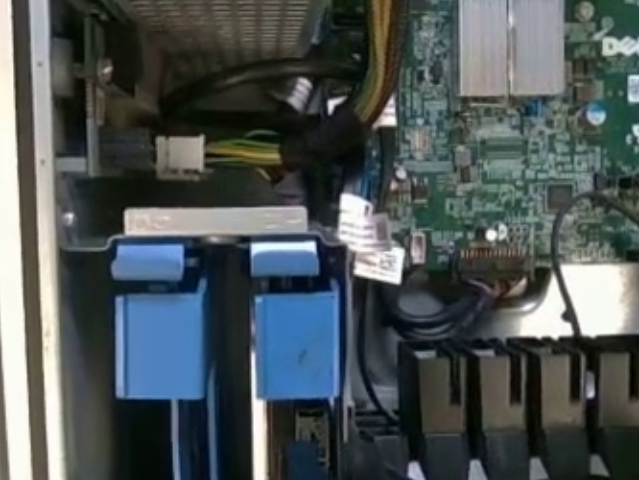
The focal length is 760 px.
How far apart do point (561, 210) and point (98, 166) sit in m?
0.211

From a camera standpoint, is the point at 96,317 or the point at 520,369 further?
the point at 520,369

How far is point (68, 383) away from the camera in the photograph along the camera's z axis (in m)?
0.172

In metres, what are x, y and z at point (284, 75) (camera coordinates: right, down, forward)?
(-0.011, -0.052, 0.237)

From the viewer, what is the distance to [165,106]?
0.247 m

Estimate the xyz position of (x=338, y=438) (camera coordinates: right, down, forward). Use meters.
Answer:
(0.005, 0.052, 0.198)

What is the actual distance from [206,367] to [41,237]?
0.052 metres

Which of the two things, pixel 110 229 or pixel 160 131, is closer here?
pixel 110 229

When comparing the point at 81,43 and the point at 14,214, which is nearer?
the point at 81,43

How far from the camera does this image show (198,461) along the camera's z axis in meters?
0.223

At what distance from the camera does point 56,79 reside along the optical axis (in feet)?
0.550

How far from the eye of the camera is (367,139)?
26.4 cm

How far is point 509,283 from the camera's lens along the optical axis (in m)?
0.332

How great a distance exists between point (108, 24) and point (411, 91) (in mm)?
156

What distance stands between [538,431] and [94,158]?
6.77 inches

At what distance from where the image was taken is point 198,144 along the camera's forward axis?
235 mm

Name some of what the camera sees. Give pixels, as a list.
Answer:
- disk [307,479]

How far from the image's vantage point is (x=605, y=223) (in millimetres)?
335
